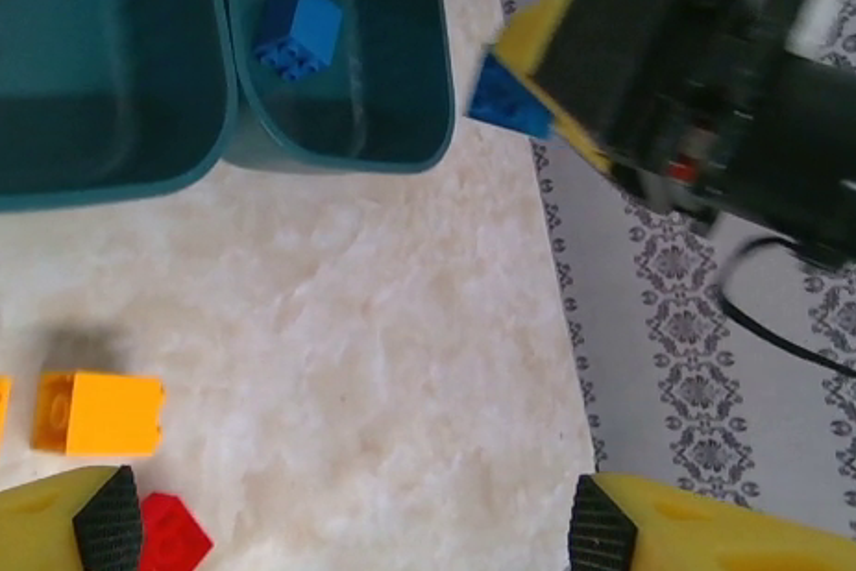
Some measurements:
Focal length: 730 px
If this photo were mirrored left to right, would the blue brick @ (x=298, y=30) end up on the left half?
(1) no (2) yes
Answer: (1)
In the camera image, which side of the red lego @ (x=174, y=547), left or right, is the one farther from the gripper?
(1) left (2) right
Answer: (1)
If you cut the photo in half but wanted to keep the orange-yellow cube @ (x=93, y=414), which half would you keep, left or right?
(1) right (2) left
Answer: (2)
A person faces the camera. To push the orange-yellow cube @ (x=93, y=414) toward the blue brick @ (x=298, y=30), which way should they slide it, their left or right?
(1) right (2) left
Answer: (2)
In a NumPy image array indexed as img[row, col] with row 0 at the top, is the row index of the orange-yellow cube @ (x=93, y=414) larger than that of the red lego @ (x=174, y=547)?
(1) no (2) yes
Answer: (1)
